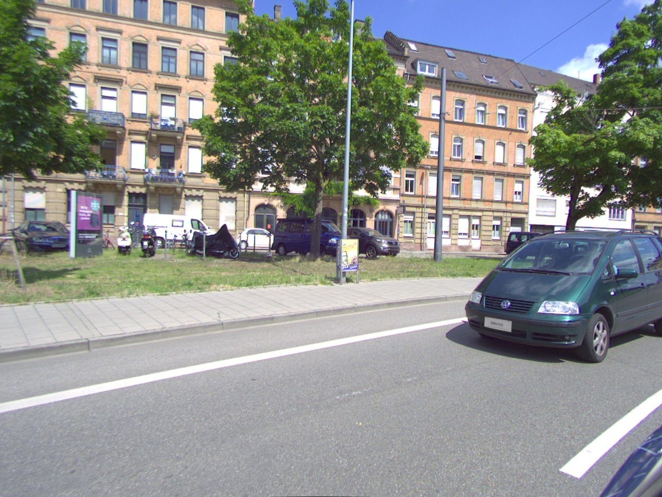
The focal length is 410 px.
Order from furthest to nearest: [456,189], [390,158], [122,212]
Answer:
1. [456,189]
2. [122,212]
3. [390,158]

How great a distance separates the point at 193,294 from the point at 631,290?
7895 mm

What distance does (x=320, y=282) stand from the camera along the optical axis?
11.5 metres

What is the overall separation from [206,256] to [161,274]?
4854mm

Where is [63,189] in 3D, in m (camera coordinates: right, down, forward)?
(-18.46, -3.88, 27.80)

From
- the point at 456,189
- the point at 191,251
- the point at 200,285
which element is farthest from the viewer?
the point at 456,189

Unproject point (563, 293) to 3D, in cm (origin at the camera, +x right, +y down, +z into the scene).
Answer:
(306, 56, 549)

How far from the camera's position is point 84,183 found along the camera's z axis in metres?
28.2

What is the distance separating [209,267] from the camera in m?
13.8

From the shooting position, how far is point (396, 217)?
117 feet

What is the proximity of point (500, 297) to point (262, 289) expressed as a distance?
18.8 feet

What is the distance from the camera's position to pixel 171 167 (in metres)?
28.7

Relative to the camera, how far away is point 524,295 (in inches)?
224

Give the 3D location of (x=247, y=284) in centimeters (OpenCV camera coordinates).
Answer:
(-214, 88, 1049)

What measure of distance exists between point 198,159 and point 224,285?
22.8 metres

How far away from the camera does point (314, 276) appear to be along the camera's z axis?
12053 mm

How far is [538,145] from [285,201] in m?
18.6

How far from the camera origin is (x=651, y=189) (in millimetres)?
24541

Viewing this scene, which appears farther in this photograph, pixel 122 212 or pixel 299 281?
pixel 122 212

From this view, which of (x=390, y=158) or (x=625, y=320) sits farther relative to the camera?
(x=390, y=158)

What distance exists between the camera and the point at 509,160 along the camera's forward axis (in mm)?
39092

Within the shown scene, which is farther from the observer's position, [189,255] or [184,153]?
[184,153]

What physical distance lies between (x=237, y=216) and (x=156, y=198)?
5984 millimetres
